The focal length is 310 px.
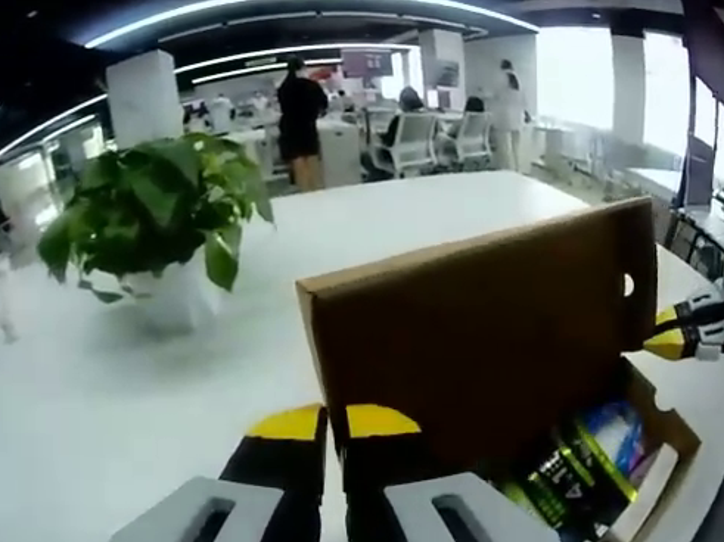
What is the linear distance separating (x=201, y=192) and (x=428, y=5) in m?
5.57

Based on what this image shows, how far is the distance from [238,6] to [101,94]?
2773 mm

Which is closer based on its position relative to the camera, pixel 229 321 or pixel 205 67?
pixel 229 321

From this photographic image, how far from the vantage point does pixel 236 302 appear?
491mm

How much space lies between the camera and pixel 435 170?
10.101ft

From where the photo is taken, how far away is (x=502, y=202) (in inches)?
33.27

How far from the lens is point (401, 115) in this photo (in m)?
2.35

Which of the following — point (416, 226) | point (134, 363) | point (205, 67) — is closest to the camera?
point (134, 363)

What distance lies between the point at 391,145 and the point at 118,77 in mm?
4573

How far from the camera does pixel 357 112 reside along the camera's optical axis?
3025 millimetres

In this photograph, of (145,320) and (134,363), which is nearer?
(134,363)

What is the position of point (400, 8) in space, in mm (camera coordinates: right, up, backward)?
(768, 4379, -3816)

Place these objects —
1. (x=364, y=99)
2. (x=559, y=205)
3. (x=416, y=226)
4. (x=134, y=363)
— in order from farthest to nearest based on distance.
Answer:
(x=364, y=99), (x=559, y=205), (x=416, y=226), (x=134, y=363)

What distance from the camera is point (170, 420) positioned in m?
0.29

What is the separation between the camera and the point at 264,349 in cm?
40.0

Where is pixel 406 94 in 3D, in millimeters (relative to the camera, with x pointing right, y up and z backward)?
(400, 1474, -2313)

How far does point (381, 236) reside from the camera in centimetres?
67.5

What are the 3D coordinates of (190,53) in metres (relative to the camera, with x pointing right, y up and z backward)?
(-3.131, 4.142, -4.164)

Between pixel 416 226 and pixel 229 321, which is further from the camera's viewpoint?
pixel 416 226

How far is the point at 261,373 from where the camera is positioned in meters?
0.36

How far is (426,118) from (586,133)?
117.30 inches

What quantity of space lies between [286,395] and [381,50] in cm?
355.8

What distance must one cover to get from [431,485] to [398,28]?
6831 millimetres
